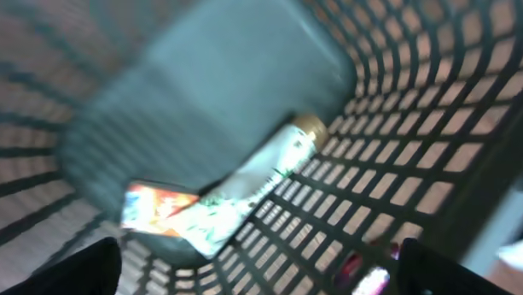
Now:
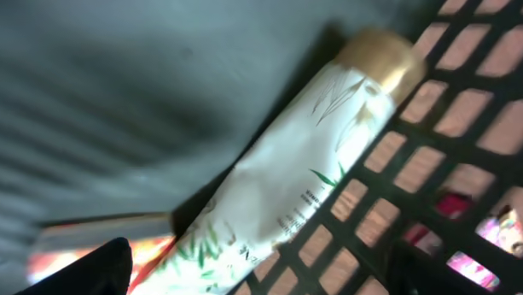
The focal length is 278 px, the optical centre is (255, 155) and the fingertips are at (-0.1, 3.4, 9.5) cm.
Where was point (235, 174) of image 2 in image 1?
[234, 174]
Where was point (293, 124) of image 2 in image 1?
[267, 149]
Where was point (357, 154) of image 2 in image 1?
[295, 163]
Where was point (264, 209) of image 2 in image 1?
[246, 187]
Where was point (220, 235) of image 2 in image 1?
[221, 196]
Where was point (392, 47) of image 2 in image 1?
[314, 120]
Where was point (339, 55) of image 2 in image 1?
[291, 121]
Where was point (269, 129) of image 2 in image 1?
[254, 153]
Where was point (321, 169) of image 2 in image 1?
[276, 167]
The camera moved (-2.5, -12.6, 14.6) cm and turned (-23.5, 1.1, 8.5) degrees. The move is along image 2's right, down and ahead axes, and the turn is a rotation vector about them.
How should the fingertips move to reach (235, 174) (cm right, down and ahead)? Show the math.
In image 1: (234, 174)
Lens distortion: small
Without the rotation = (234, 174) rotated by (23.5, -1.1, -8.5) degrees = (222, 60)
Parallax in y = 60 - 174 = -114 px
Pixels from centre = 60 - 155 = -95 px
Depth = (focal length × move down - pixels from centre × move ahead) / parallax = (278 × (-12.6) - (-95) × 14.6) / (-114) = (-3502.8 - (-1387)) / (-114) = -2115.8 / (-114) = 18.6 cm
Right of the camera = (x - centre x) × depth / focal length = (235 - 255) × 18.6 / 278 = -1.3 cm
Down from the camera = (y - centre y) × depth / focal length = (174 - 155) × 18.6 / 278 = 1.3 cm
Offset = (right, down, depth) - fingertips = (-1.3, 1.3, 18.6) - (-0.1, 3.4, 9.5) = (-1.2, -2.1, 9.1) cm
Is that point where the fingertips would close? no
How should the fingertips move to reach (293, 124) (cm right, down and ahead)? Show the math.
In image 1: (267, 149)
Lens distortion: small
Without the rotation = (267, 149) rotated by (23.5, -1.1, -8.5) degrees = (252, 26)
Parallax in y = 26 - 124 = -98 px
Pixels from centre = 26 - 155 = -129 px
Depth = (focal length × move down - pixels from centre × move ahead) / parallax = (278 × (-12.6) - (-129) × 14.6) / (-98) = (-3502.8 - (-1883.4)) / (-98) = -1619.4 / (-98) = 16.5 cm
Right of the camera = (x - centre x) × depth / focal length = (293 - 255) × 16.5 / 278 = 2.3 cm
Down from the camera = (y - centre y) × depth / focal length = (124 - 155) × 16.5 / 278 = -1.8 cm
Offset = (right, down, depth) - fingertips = (2.3, -1.8, 16.5) - (-0.1, 3.4, 9.5) = (2.4, -5.2, 7.0) cm
Is that point where the fingertips would close? no
